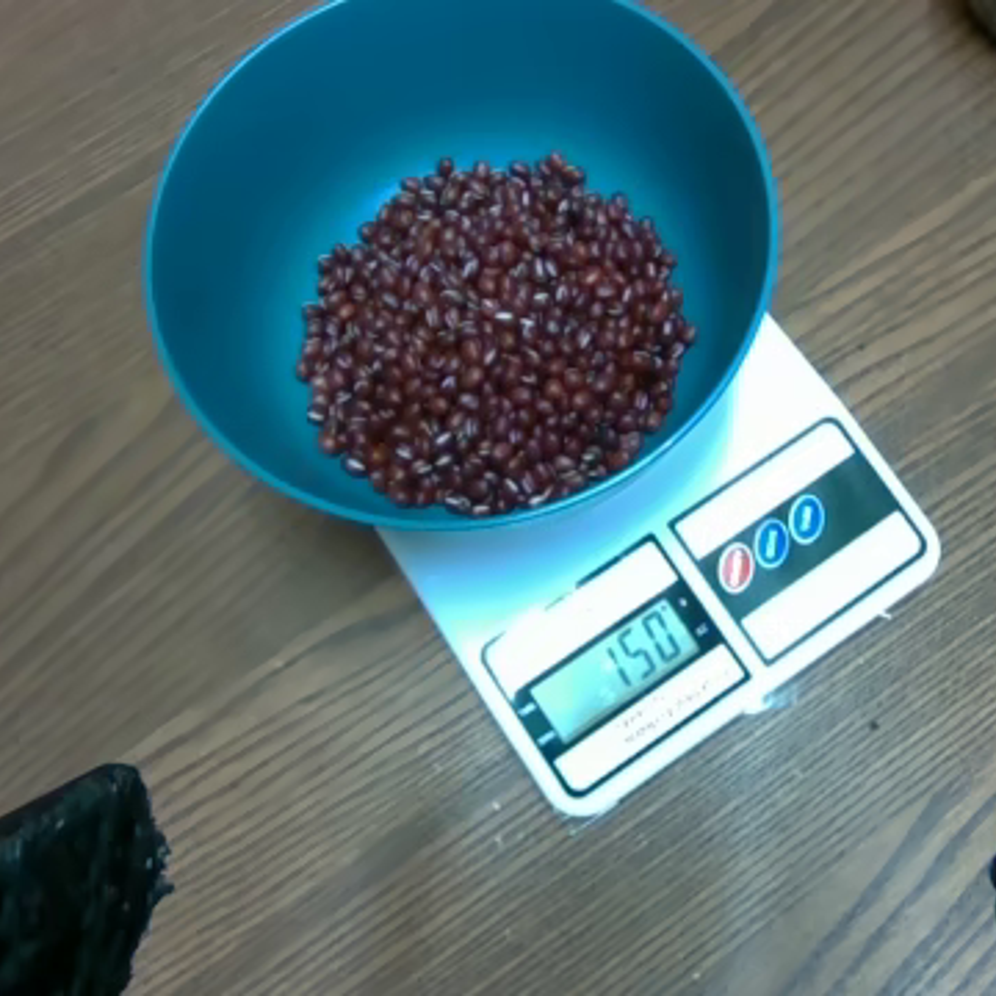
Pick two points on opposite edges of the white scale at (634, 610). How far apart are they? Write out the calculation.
Physical size ≈ 15.3 cm
Opposite edges: (474, 684), (859, 428)
Apparent size = √((859 − 474)² + (684 − 428)²) = 462 px
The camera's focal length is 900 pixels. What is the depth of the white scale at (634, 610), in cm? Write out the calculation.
Depth = focal length × physical size / apparent size = 900 × 15.3 / 462 = 29.8 cm
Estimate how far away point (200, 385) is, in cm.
23.6
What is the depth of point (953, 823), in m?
0.286
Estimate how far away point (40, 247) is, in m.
0.360
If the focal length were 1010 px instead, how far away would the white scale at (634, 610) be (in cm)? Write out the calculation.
Depth = focal length × physical size / apparent size = 1010 × 15.3 / 462 = 33.4 cm
